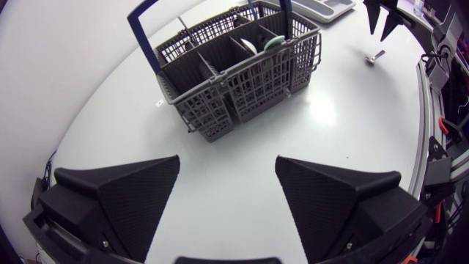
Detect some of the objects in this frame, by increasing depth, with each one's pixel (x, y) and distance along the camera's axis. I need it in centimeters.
light green utensil: [275, 41], 15.9 cm
gray plastic cutlery basket: [185, 103], 17.2 cm

